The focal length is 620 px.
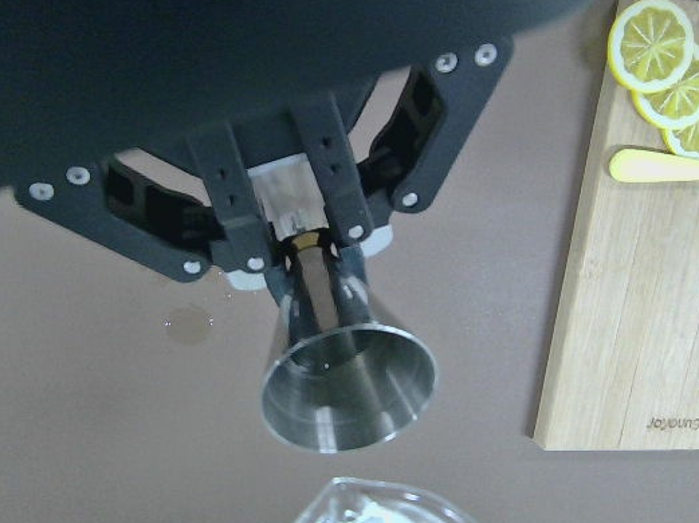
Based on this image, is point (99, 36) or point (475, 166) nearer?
point (99, 36)

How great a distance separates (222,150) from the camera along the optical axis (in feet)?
0.52

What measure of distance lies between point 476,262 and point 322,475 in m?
0.19

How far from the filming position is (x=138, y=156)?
1.237 ft

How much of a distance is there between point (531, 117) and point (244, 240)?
0.30m

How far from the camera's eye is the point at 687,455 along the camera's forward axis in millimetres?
536

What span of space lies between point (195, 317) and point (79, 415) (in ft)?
0.33

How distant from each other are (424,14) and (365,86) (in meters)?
0.10

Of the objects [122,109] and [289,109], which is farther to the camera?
[289,109]

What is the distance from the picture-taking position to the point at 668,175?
43.3cm

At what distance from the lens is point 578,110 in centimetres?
43.4

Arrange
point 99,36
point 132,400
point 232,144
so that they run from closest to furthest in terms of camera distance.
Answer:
point 99,36, point 232,144, point 132,400

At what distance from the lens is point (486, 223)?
1.445 feet

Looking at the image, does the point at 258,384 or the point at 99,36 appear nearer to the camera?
the point at 99,36

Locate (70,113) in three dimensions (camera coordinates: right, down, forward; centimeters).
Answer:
(-2.8, -1.5, 6.2)

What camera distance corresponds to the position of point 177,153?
162mm

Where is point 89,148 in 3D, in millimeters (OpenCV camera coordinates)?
(-27, -12, 63)

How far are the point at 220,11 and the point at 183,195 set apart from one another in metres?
0.15

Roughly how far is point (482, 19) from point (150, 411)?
0.41 m

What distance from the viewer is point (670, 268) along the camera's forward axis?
1.520ft

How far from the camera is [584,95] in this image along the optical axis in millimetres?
432

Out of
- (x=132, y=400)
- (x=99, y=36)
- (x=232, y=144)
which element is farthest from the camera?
(x=132, y=400)

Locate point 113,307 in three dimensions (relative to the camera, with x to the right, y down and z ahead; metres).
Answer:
(-0.153, 0.030, 0.397)
